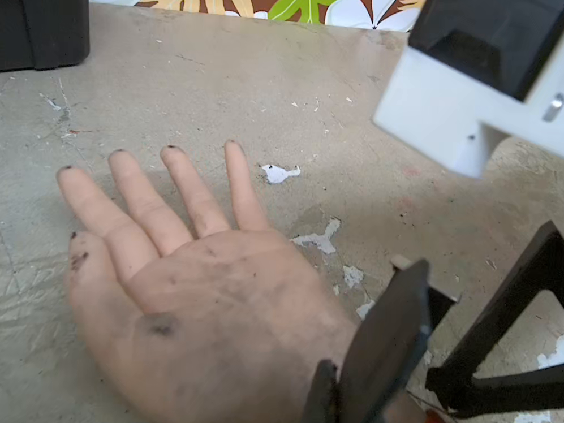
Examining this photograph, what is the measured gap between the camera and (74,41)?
0.334m

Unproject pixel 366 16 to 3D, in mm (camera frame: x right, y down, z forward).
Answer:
(160, -345, 669)

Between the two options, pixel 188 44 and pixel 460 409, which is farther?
pixel 188 44

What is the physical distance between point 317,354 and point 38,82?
30.6cm

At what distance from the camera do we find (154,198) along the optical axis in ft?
0.664

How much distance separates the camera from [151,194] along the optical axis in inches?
8.06

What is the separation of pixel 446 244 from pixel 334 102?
197 millimetres

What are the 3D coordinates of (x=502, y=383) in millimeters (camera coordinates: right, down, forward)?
(88, 64, 146)

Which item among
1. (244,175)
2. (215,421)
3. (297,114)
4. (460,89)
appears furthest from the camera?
(297,114)

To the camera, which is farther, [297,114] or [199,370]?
[297,114]

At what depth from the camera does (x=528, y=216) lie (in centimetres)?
31.4

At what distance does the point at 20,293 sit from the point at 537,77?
0.222 metres

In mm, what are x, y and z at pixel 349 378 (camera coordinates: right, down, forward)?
(15, 32, 82)

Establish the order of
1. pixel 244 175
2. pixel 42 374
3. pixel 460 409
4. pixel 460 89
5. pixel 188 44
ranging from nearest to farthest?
pixel 460 89
pixel 460 409
pixel 42 374
pixel 244 175
pixel 188 44

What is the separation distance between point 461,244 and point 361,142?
13.0cm

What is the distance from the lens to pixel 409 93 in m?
0.082

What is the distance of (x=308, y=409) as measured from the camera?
82 mm

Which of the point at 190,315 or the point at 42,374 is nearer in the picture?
the point at 190,315

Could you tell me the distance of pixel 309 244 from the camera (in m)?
0.250

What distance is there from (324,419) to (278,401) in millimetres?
51

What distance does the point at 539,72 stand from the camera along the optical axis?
7.0 cm

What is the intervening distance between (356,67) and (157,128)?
0.292m

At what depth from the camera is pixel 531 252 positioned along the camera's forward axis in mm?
134
